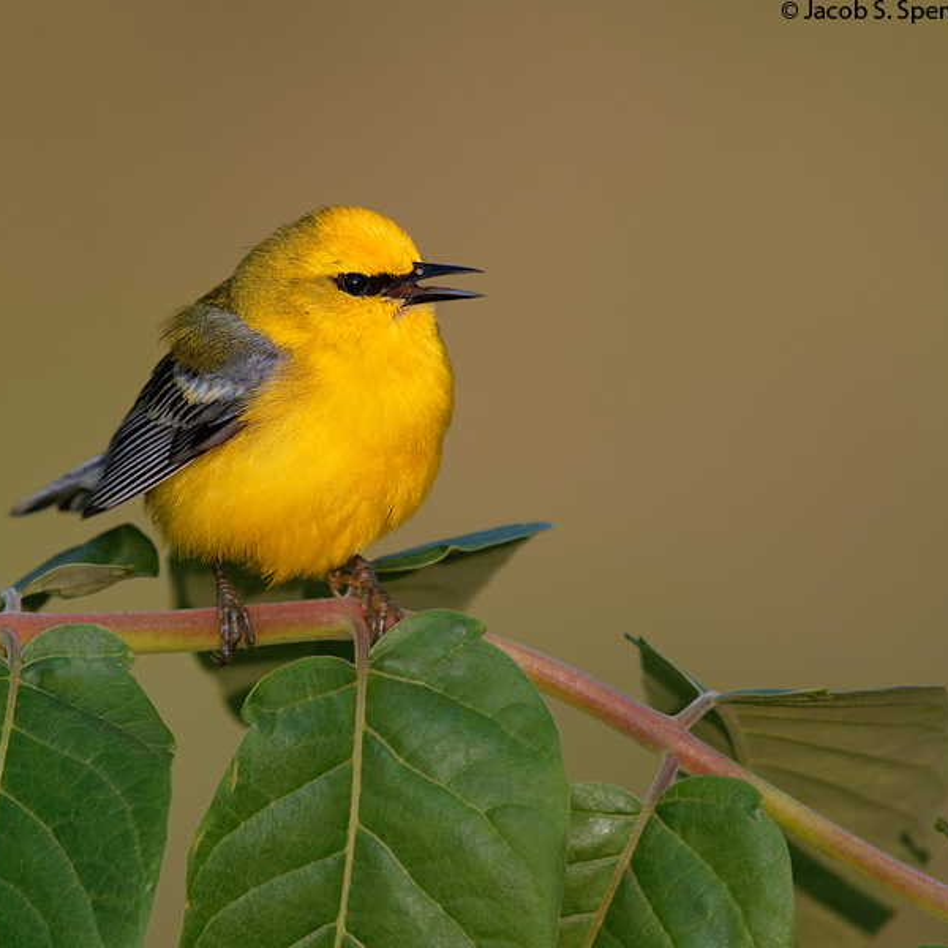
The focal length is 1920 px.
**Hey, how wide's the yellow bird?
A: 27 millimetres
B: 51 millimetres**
B: 51 millimetres

